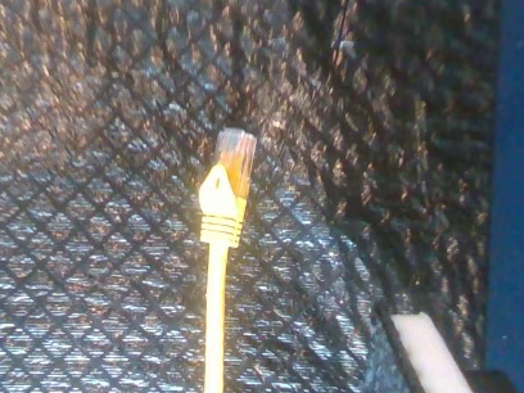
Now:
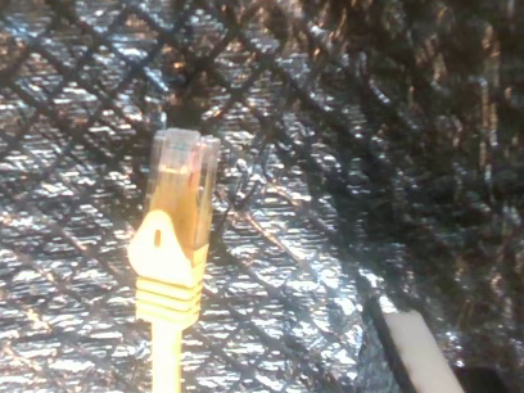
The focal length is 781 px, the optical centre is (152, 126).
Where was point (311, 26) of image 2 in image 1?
[311, 79]
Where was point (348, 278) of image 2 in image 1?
[333, 240]
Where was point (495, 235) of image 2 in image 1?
[431, 230]
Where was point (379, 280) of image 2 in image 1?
[354, 246]
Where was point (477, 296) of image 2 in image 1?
[421, 271]
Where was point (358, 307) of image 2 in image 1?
[341, 263]
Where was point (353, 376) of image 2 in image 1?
[338, 318]
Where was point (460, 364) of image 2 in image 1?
hidden
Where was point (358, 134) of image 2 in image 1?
[339, 147]
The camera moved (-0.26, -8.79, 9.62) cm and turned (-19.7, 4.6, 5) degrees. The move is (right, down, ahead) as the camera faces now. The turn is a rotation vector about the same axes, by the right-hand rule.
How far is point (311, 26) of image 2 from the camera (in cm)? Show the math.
Same point in image 1: (311, 79)
Lens distortion: small
Without the rotation = (311, 79) rotated by (19.7, -4.6, -5) degrees = (240, -218)
Shift in y = -218 - 26 = -244 px
Pixels from centre = -218 - 126 = -344 px
Depth = (focal length · move down - pixels from centre · move ahead) / shift = (781 · (-8.79) - (-344) · 9.62) / (-244) = (-6864.99 - (-3309.28)) / (-244) = -3555.71 / (-244) = 14.6 cm
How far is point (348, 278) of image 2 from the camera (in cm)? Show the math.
Same point in image 1: (333, 240)
Lens distortion: small
Without the rotation = (333, 240) rotated by (19.7, -4.6, -5) degrees = (267, -44)
Shift in y = -44 - 278 = -322 px
Pixels from centre = -44 - 126 = -170 px
Depth = (focal length · move down - pixels from centre · move ahead) / shift = (781 · (-8.79) - (-170) · 9.62) / (-322) = (-6864.99 - (-1635.4)) / (-322) = -5229.59 / (-322) = 16.2 cm
